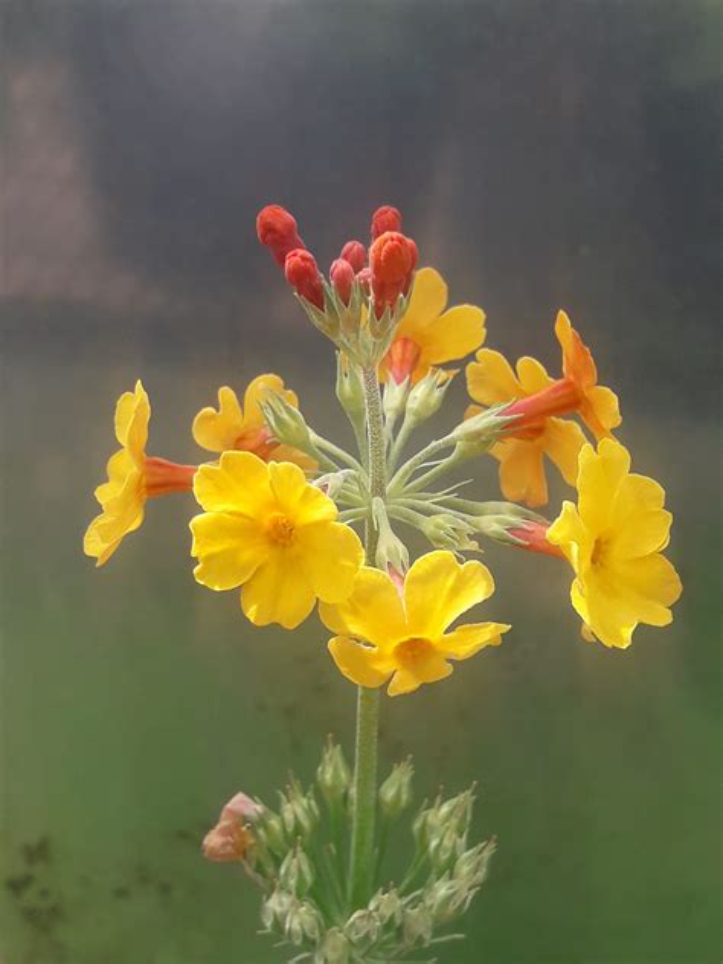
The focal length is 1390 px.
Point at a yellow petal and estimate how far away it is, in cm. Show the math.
Position in the image: (443, 592)
Opposite edges: (408, 618), (481, 563)
Apparent size = √((481 − 408)² + (618 − 563)²) = 91 px
Physical size ≈ 1.0 cm
Depth = focal length × physical size / apparent size = 1390 × 1.0 / 91 = 15.3 cm
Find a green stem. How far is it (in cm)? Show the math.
Position in the image: (363, 693)
Opposite edges: (359, 903), (372, 368)
Apparent size = √((372 − 359)² + (903 − 368)²) = 535 px
Physical size ≈ 7.3 cm
Depth = focal length × physical size / apparent size = 1390 × 7.3 / 535 = 19.0 cm
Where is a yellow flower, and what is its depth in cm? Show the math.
Position in the image: (616, 546)
Opposite edges: (603, 440), (627, 645)
Apparent size = √((627 − 603)² + (645 − 440)²) = 206 px
Physical size ≈ 2.5 cm
Depth = focal length × physical size / apparent size = 1390 × 2.5 / 206 = 16.9 cm
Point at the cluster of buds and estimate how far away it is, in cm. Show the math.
Position in the image: (322, 876)
Opposite edges: (203, 845), (481, 882)
Apparent size = √((481 − 203)² + (882 − 845)²) = 280 px
Physical size ≈ 3.9 cm
Depth = focal length × physical size / apparent size = 1390 × 3.9 / 280 = 19.4 cm
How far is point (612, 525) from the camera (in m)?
0.170
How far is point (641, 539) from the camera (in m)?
0.171
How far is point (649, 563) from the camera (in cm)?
17.4
